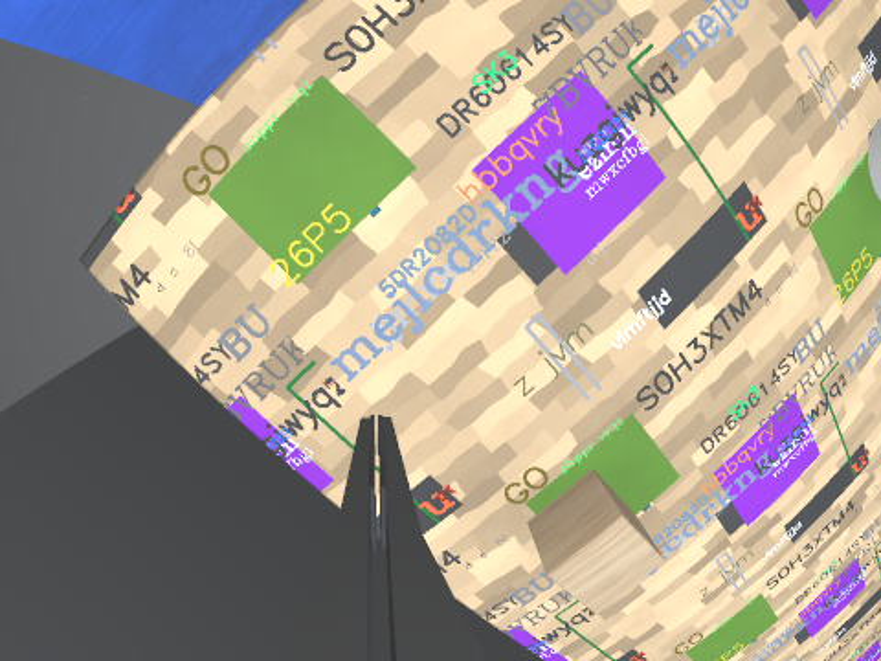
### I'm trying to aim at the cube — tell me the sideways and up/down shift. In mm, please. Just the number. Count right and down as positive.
[90, 73]

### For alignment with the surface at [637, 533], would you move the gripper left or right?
right

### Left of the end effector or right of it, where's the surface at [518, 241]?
right

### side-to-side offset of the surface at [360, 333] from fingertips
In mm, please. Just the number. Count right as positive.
-6

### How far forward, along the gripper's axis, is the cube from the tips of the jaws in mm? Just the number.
45

